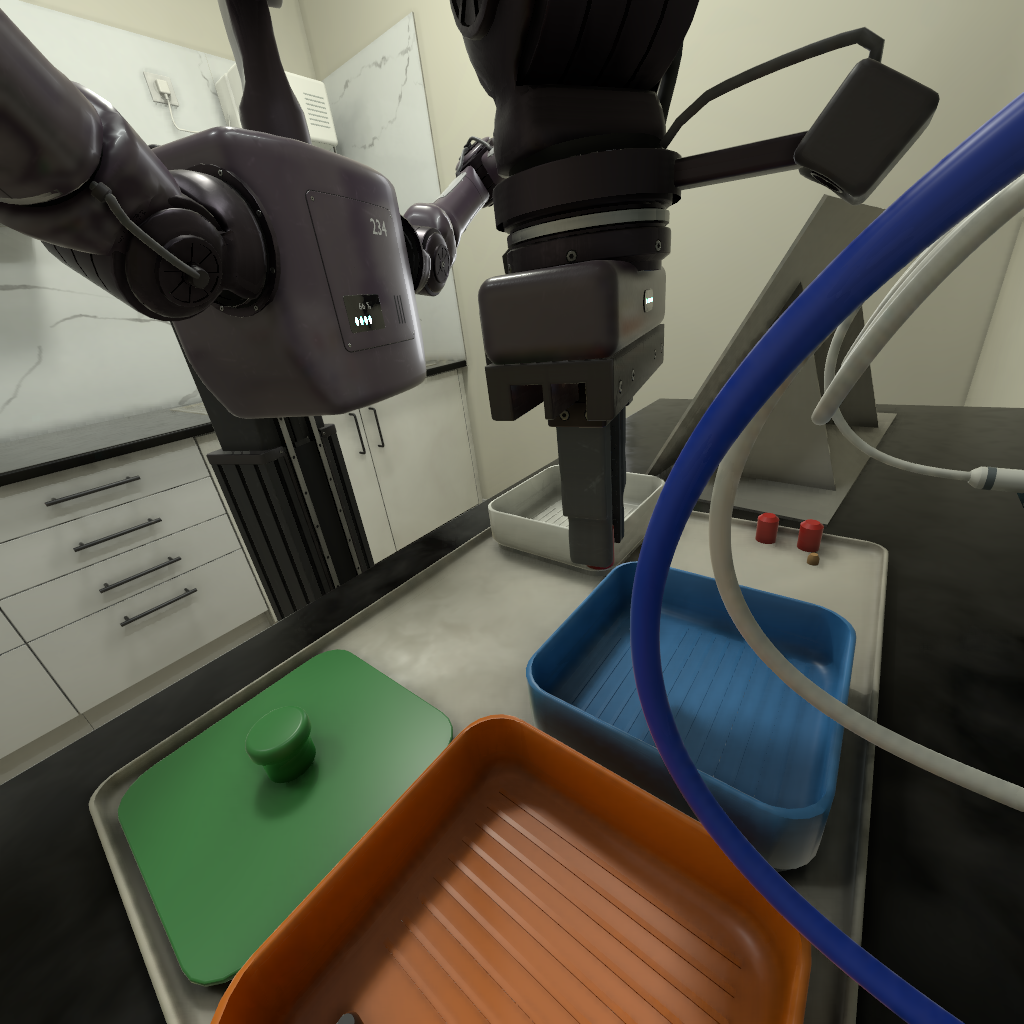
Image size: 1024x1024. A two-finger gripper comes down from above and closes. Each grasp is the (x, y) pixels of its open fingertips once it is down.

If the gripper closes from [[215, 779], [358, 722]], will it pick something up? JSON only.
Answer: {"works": true}

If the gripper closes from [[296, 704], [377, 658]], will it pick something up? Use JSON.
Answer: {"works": false, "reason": "misses"}

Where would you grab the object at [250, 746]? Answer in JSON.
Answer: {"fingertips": [[235, 790], [336, 723]]}

